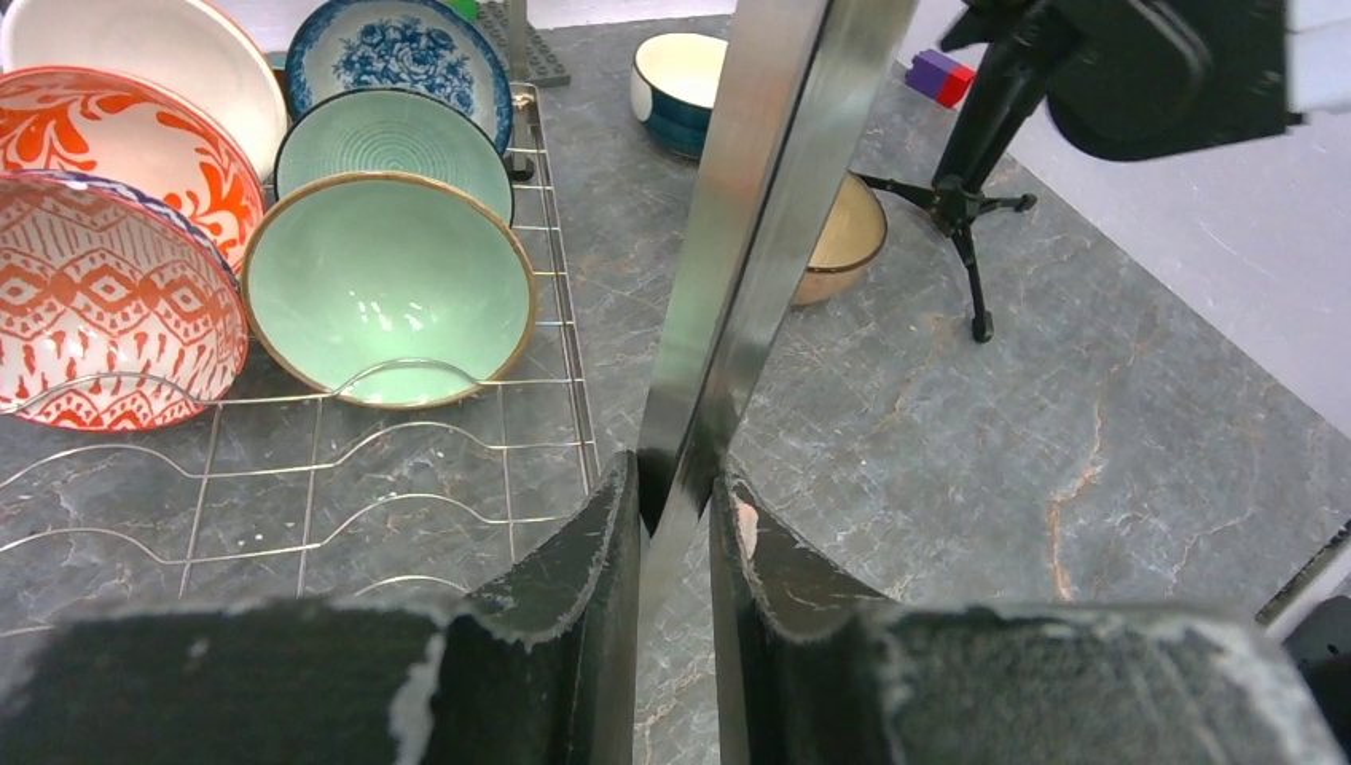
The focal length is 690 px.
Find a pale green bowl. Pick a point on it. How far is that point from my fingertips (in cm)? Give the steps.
Where the fingertips would meet: pixel (677, 471), depth ≈ 14.9 cm
Pale green bowl: pixel (386, 279), depth ≈ 33.4 cm
Ahead = object depth − fingertip depth = 33.4 − 14.9 = 18.5 cm
Right of the fingertips ≈ -14.4 cm
Down from the fingertips ≈ -7.0 cm
Straight-line distance = √(ahead² + right² + down²) = √(18.5² + (-14.4)² + (-7.0)²) = 24.5 cm
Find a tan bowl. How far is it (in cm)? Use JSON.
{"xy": [851, 239], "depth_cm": 47.6}
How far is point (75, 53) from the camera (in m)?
0.328
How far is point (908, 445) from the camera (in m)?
0.435
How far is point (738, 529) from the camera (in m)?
0.099
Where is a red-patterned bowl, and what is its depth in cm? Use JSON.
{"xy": [125, 335], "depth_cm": 30.3}
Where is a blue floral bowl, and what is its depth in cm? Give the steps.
Pixel: (373, 43)
Edge pixels: (290, 46), (507, 83)
Size in pixels = √((507 − 290)² + (83 − 46)²) = 220 px
Real size ≈ 12.0 cm
Distance from the camera = focal length × real size ÷ size in pixels = 690 × 12.0 ÷ 220 = 37.6 cm
